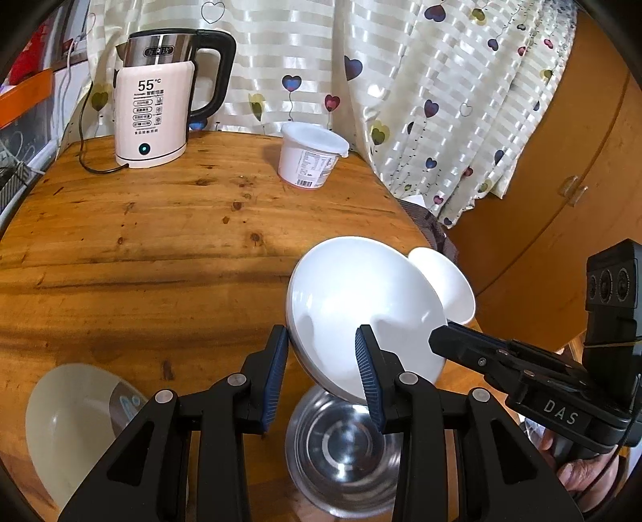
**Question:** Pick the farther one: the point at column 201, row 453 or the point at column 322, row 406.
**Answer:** point at column 322, row 406

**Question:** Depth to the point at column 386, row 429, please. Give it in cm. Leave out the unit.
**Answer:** 6.5

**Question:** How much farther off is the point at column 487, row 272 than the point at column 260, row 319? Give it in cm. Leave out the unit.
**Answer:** 63.0

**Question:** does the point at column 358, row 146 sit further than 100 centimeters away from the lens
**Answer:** no

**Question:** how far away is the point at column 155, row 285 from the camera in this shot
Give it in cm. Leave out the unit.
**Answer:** 21.2

